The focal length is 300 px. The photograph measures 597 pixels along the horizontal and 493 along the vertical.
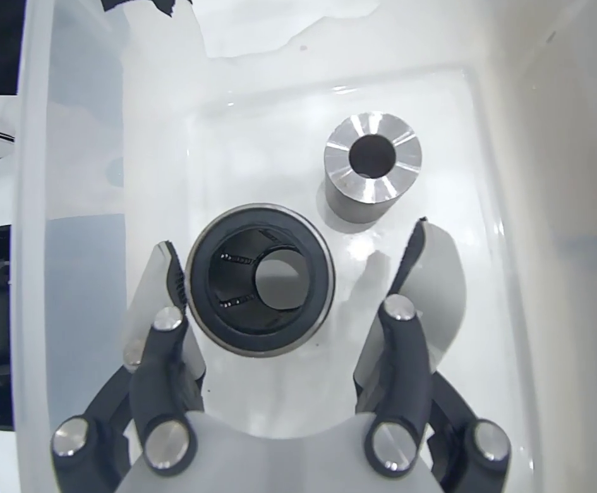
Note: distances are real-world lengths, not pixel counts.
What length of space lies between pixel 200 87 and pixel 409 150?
0.12 meters

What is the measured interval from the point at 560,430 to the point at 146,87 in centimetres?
27.1

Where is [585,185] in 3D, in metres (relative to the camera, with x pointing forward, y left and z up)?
(0.106, -0.106, 0.022)

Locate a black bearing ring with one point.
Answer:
(258,280)

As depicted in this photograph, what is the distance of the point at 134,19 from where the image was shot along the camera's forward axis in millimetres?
116

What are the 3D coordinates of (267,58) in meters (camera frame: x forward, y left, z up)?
(0.149, 0.016, 0.095)

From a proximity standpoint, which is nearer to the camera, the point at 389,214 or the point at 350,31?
the point at 350,31

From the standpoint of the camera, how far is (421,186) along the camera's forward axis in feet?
0.54

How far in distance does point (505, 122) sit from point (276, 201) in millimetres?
128

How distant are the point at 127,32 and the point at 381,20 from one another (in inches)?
4.38

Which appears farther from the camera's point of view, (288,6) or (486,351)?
(486,351)

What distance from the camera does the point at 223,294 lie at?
4.44 inches

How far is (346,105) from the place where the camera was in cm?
17.3

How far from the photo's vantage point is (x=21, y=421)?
2.99 inches

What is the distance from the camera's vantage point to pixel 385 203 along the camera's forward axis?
4.68 inches

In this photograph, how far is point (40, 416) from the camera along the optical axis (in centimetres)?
7.9

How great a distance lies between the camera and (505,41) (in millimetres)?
135

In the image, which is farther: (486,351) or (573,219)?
(486,351)
